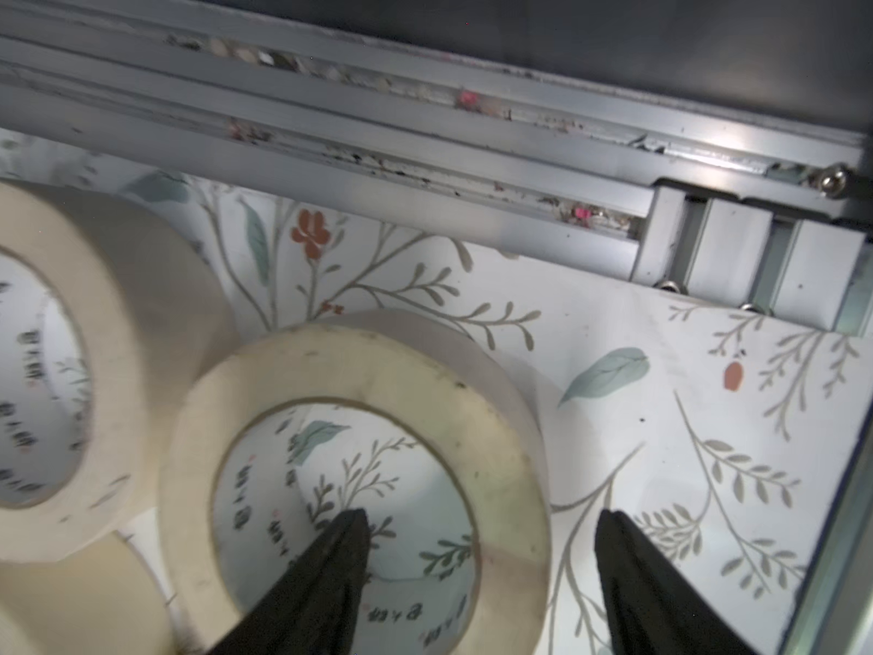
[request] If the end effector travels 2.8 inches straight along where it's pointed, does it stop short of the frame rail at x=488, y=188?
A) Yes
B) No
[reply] A) Yes
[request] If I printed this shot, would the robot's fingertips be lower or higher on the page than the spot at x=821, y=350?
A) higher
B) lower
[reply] B) lower
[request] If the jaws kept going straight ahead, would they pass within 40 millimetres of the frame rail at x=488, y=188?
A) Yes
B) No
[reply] B) No
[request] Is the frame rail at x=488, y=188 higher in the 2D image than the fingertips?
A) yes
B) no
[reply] A) yes
